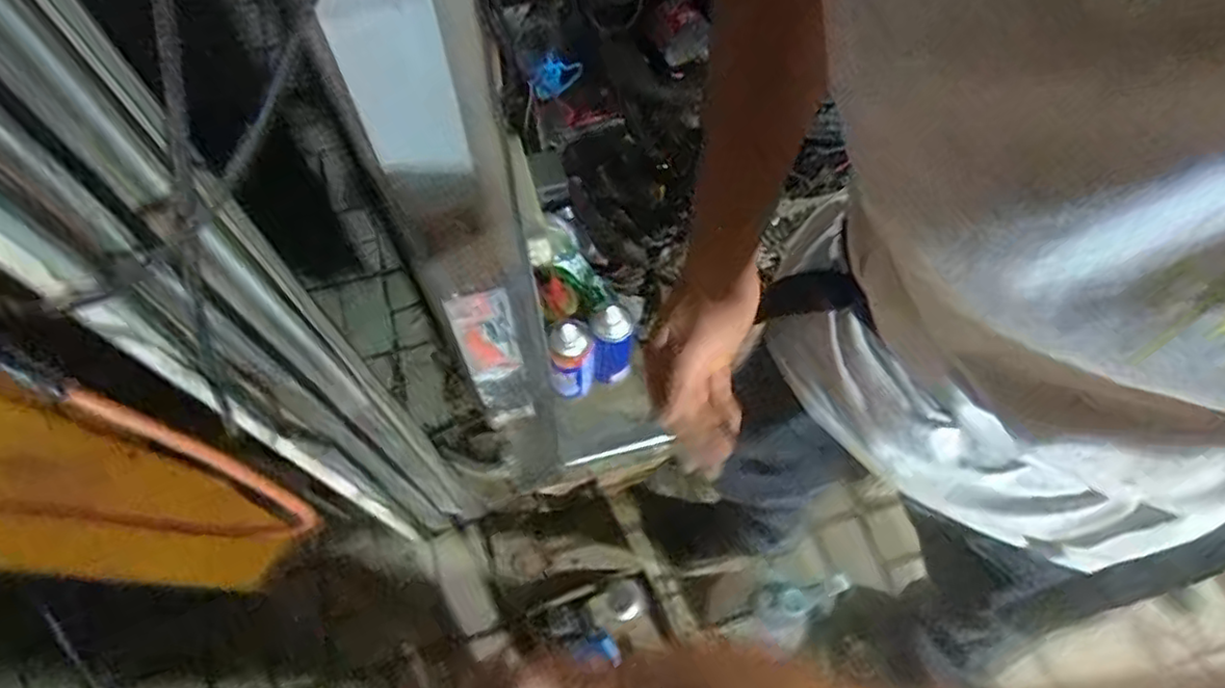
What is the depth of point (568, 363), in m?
0.959
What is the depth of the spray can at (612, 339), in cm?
99.9
